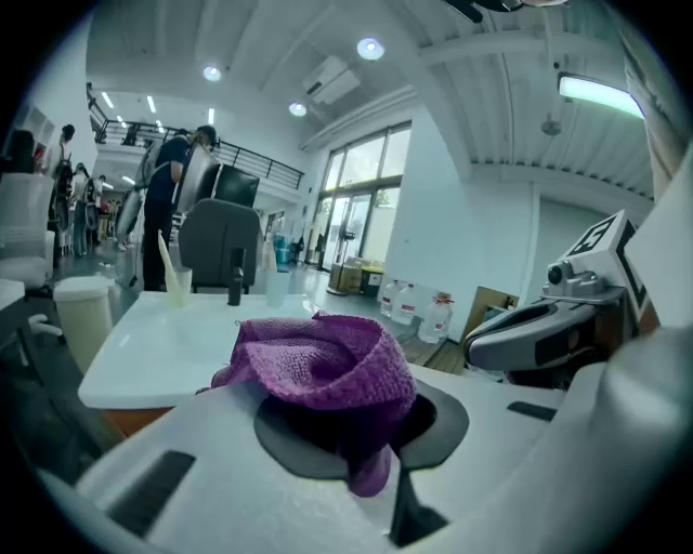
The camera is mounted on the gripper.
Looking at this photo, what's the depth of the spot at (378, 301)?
around 295.3 cm
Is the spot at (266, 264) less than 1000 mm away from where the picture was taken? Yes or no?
yes
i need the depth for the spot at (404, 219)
around 287.9 cm
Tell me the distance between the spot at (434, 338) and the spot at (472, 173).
around 255.9 cm
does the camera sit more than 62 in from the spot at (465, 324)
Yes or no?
yes
